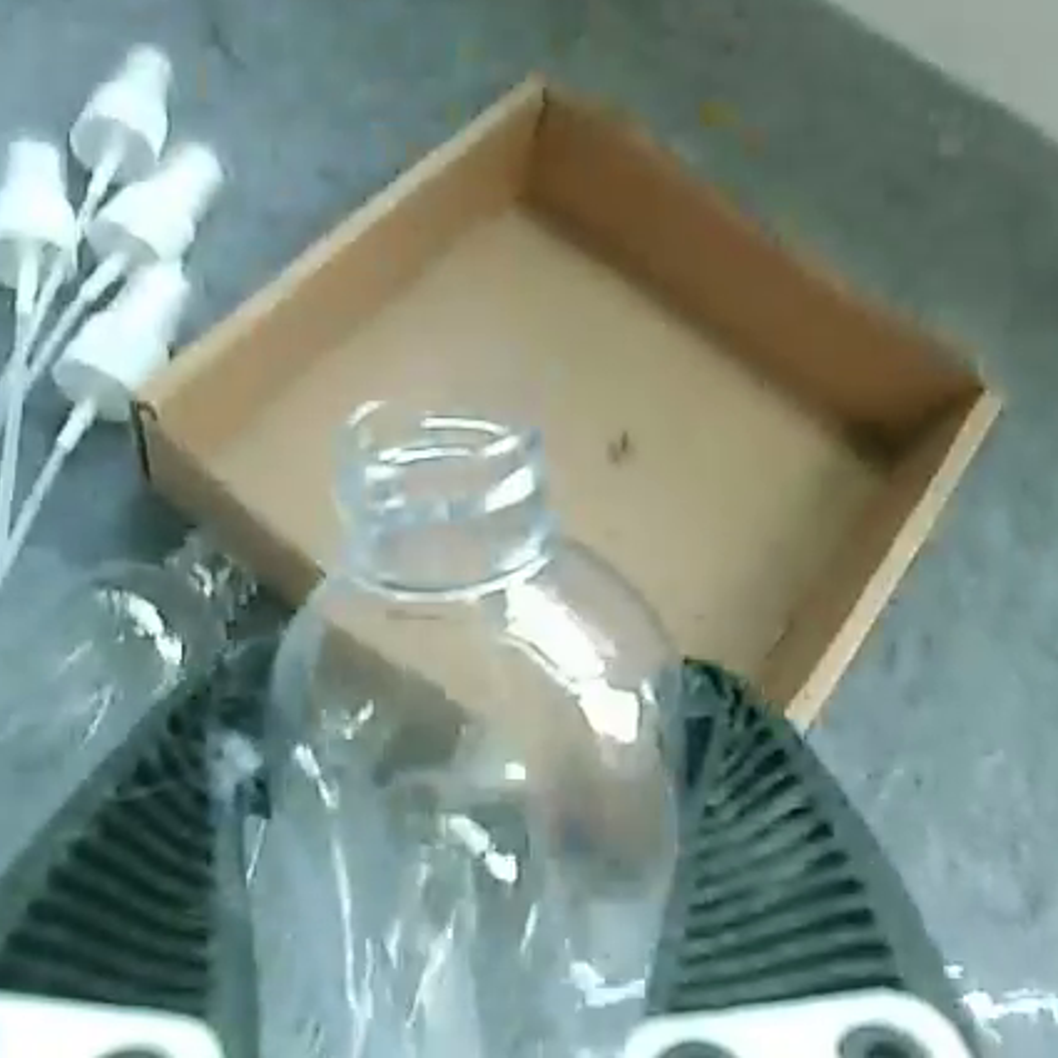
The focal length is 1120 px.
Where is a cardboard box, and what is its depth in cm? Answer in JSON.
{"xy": [760, 441], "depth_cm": 31.0}
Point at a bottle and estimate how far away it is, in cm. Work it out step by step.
Pixel: (466, 865)
Edges: (273, 723), (674, 762)
Size in the image = sqrt((674 - 273)^2 + (762 - 723)^2) = 403 px
Physical size: about 3.8 cm
Depth = focal length * physical size / size in the image = 1120 * 3.8 / 403 = 10.6 cm
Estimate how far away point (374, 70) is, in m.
0.352
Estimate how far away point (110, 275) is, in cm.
28.2
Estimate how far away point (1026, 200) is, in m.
0.387
